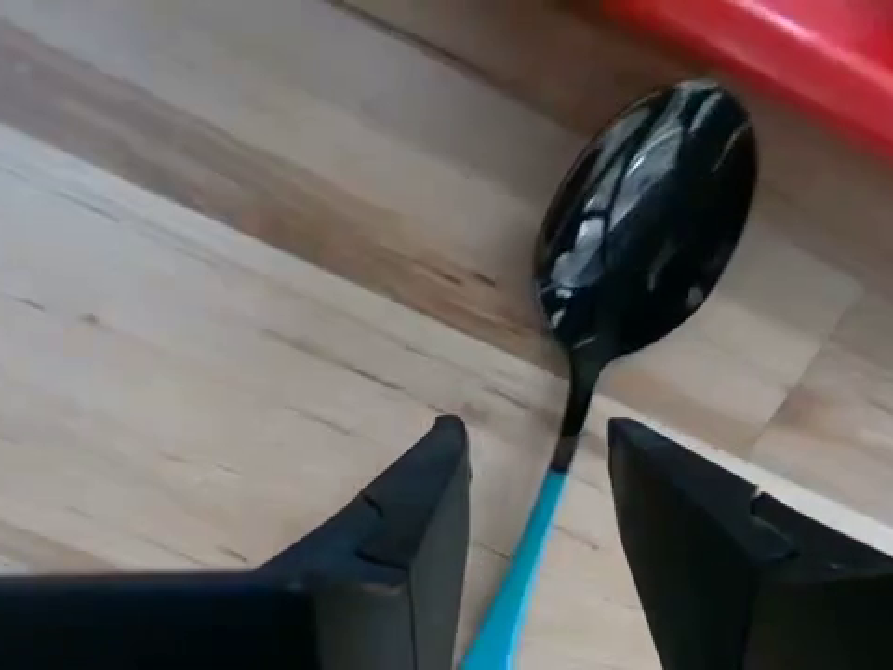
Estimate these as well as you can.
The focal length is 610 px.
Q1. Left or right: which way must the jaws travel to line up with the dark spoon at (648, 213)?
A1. right

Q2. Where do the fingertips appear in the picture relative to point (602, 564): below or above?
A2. In the picture, the fingertips are above point (602, 564).

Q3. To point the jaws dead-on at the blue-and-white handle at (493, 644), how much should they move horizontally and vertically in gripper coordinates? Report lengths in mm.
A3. The gripper should go 10 mm to the left and 67 mm down.

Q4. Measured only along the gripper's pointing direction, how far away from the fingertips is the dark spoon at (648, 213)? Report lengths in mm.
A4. Approximately 6 mm.

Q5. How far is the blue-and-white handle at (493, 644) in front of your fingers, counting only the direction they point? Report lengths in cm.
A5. 1.6 cm more.

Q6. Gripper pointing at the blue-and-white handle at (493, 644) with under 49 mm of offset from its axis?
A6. no

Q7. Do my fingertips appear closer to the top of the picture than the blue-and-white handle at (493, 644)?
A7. Yes.

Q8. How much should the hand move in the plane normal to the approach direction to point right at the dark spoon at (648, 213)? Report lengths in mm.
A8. To center the dark spoon at (648, 213) on the tool axis, the gripper moves 16 mm to the right and 40 mm up.

